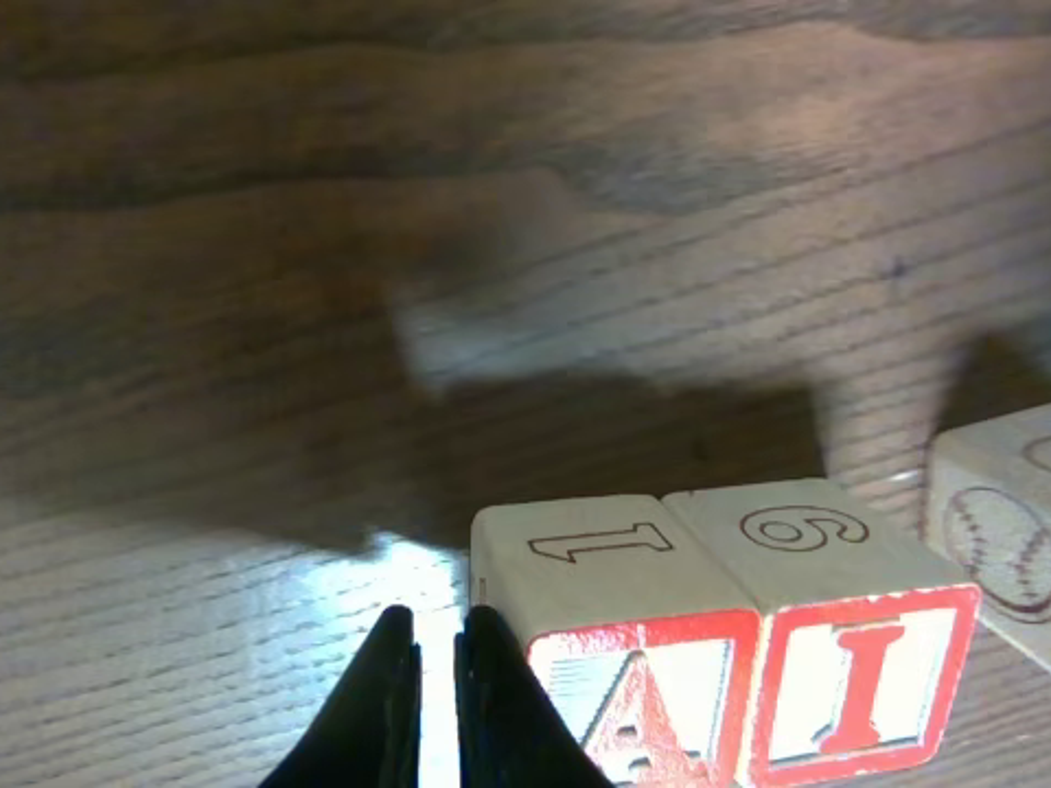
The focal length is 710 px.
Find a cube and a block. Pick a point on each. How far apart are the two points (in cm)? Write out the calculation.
Cube: pixel (629, 613), depth ≈ 8.4 cm
Block: pixel (1028, 469), depth ≈ 10.4 cm
Difference across the image ≈ 6.6 cm
Depth difference = 10.4 − 8.4 = 2.0 cm
Distance = √(difference across the image² + depth difference²) = √(6.6² + 2.0²) = 6.9 cm
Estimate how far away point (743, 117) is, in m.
0.095
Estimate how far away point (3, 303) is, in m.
0.088
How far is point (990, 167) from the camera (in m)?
0.103
